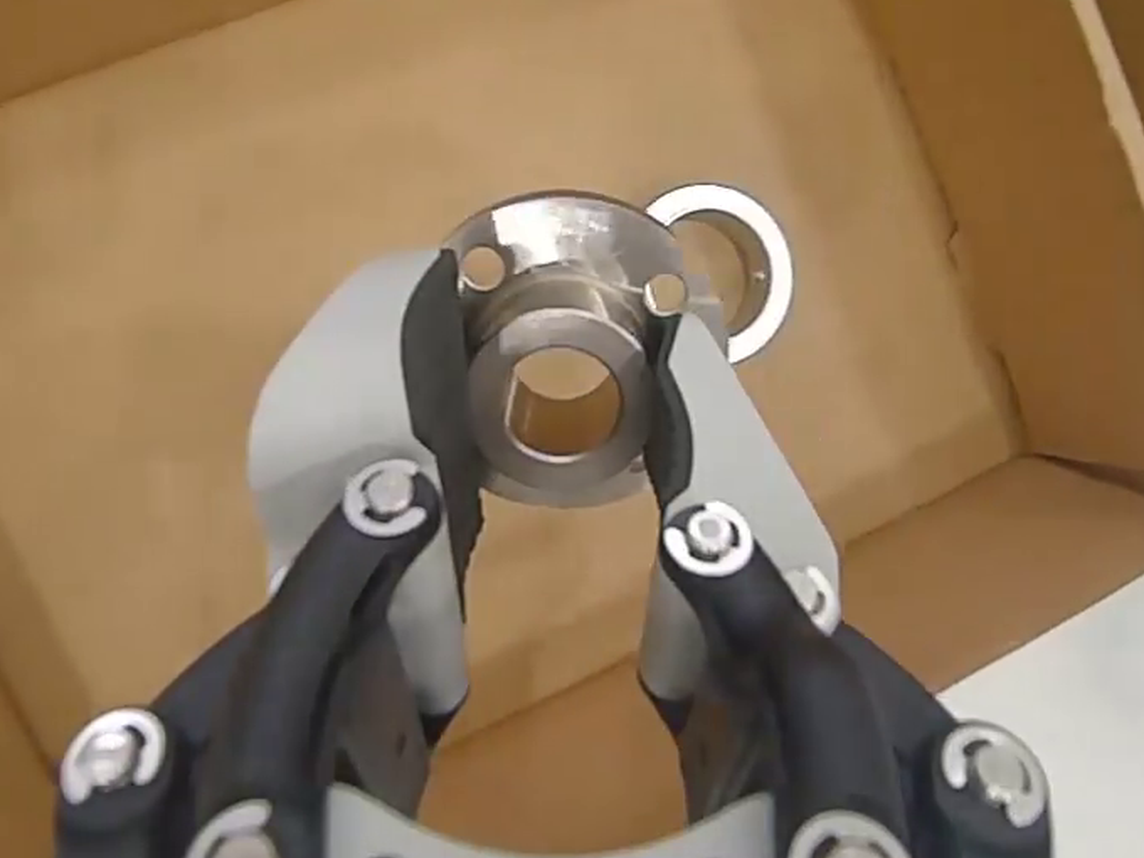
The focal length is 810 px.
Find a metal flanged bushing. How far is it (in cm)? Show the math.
Position in the image: (571, 288)
Endpoints: (571, 193), (614, 498)
Size in the image = sqrt((614 - 571)**2 + (498 - 193)**2) = 308 px
Physical size ~ 5.0 cm
Depth = focal length * physical size / size in the image = 810 * 5.0 / 308 = 13.1 cm
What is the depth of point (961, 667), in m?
0.178
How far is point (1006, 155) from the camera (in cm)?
21.0
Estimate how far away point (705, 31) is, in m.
0.229
